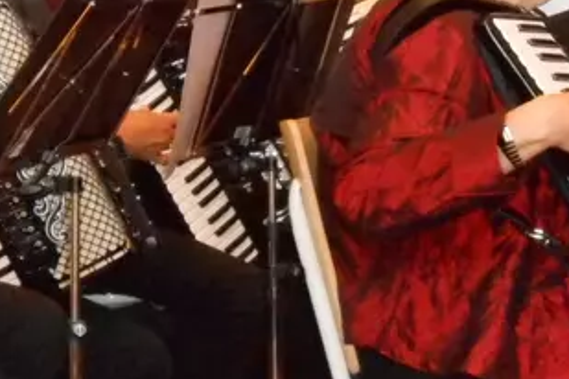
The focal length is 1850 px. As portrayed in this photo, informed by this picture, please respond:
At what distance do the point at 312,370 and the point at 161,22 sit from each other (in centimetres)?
142

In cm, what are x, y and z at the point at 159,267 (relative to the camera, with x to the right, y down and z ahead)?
(-24, 15, 348)

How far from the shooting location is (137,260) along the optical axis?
10.5ft

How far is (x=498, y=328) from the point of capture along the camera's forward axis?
250 cm

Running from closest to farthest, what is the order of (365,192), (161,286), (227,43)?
(365,192) → (227,43) → (161,286)

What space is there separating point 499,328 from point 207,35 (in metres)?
0.72

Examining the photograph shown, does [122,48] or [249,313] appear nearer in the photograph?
[122,48]

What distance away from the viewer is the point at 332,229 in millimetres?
2628

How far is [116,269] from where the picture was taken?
318 centimetres

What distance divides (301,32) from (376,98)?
0.67 m

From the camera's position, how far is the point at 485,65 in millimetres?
2468

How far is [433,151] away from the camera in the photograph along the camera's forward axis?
7.82ft

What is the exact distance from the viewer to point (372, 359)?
2596 mm

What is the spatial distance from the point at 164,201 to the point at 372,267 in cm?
107

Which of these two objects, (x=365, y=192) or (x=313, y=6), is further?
(x=313, y=6)

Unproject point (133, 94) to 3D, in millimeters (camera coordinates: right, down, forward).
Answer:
(-224, -140, 2737)

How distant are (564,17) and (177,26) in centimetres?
71

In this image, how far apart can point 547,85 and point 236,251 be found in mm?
1349

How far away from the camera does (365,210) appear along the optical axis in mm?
2443

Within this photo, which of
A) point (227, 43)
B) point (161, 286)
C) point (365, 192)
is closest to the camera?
point (365, 192)

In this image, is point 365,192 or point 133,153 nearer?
point 365,192

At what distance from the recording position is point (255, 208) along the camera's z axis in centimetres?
370

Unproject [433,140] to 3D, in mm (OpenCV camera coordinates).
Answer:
(194, -63, 2396)
